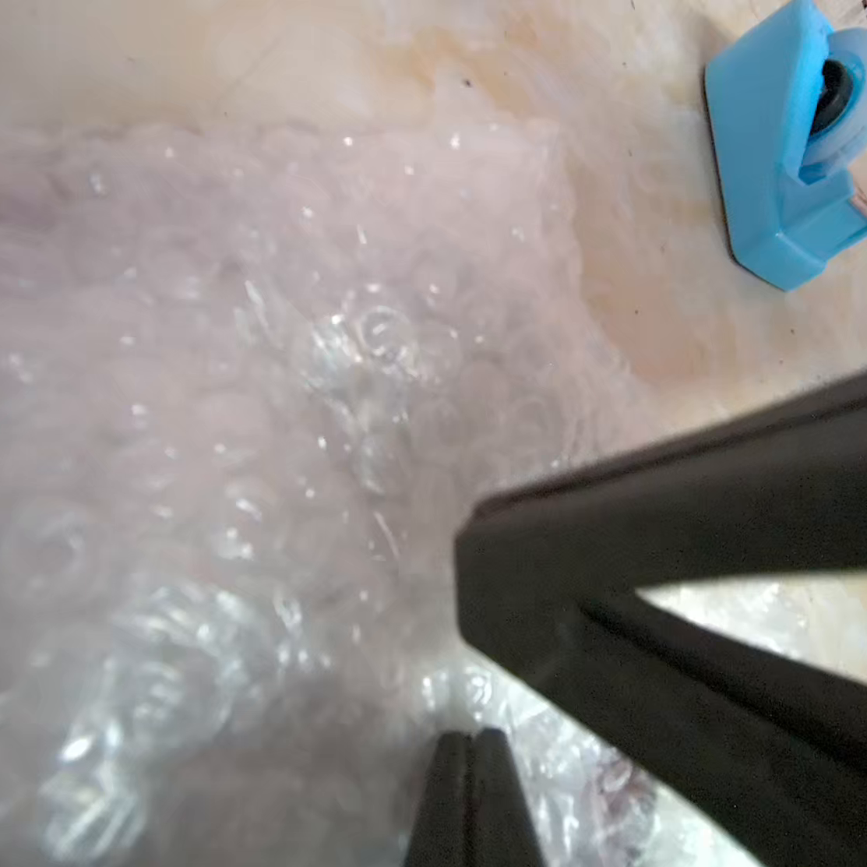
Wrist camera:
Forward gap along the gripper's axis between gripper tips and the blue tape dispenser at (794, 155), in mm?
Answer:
177 mm
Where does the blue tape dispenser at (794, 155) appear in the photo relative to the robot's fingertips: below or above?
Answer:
Above
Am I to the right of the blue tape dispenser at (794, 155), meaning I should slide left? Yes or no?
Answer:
No
